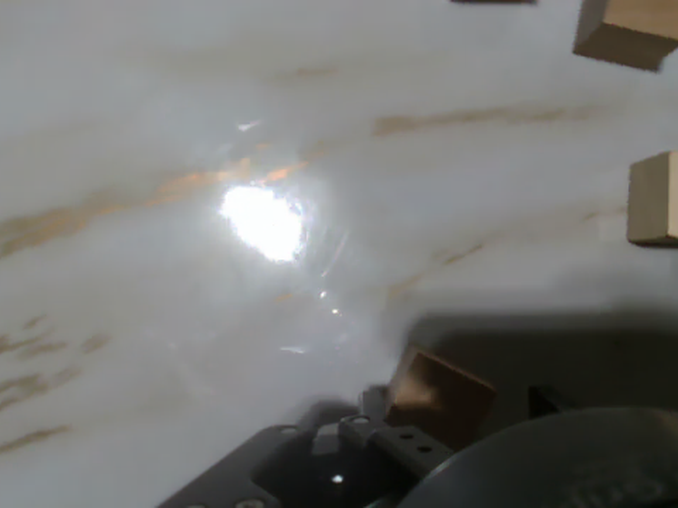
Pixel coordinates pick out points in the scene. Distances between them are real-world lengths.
dist the spot at (157, 329) to the spot at (423, 110) - 13.0 cm.
the spot at (287, 86) distance from lens - 24.5 cm.
the spot at (547, 162) z distance from camera - 24.4 cm.
measured depth of the spot at (157, 329) - 24.1 cm.
